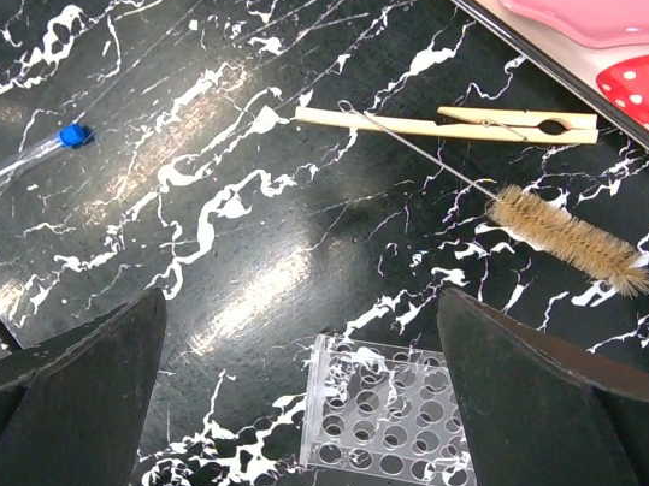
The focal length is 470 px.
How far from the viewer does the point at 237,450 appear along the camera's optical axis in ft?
1.105

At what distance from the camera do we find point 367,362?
0.316 m

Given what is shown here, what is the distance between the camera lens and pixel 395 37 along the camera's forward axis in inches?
11.53

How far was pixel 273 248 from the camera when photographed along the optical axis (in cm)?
31.7

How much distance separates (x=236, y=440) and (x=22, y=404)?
28.9cm

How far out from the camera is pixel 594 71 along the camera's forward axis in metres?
0.276

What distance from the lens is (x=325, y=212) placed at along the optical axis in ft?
1.017

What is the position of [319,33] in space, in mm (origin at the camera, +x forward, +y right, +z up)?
(298, -3, 134)

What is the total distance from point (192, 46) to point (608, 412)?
1.030 feet

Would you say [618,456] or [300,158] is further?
[300,158]

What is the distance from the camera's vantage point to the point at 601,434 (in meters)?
0.069

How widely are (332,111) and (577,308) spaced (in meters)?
0.197

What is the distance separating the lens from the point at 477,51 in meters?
0.288

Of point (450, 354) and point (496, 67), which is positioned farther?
point (496, 67)

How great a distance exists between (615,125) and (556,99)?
3.6 cm

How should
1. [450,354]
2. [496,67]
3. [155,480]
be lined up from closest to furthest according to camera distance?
[450,354], [496,67], [155,480]

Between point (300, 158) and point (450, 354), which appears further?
point (300, 158)

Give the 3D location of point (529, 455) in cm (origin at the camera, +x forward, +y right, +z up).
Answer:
(9.1, 3.9, -4.0)

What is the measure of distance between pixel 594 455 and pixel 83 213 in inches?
13.38

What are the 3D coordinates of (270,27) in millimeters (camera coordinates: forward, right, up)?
(301, -35, 140)

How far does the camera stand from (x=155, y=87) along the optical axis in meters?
0.314

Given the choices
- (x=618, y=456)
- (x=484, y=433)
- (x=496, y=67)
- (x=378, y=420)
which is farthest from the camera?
(x=378, y=420)

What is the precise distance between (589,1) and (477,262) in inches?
6.33
